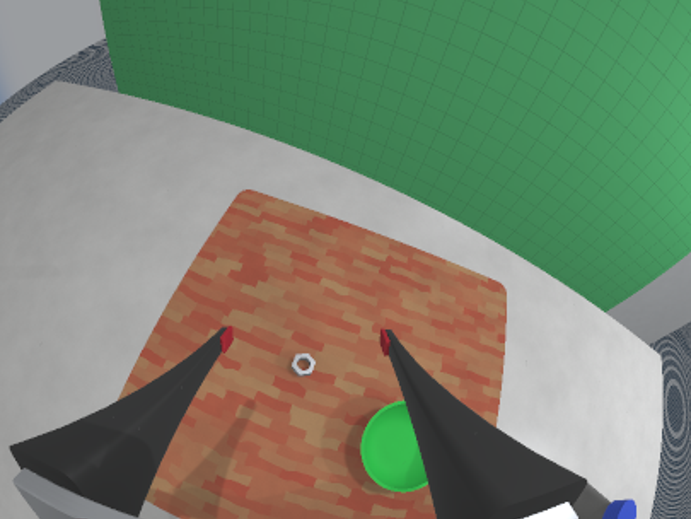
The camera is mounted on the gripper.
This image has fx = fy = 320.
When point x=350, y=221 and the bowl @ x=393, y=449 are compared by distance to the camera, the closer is the bowl @ x=393, y=449.
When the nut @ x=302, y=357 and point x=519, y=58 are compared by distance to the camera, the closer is the nut @ x=302, y=357.
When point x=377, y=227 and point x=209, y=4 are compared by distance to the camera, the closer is point x=377, y=227.
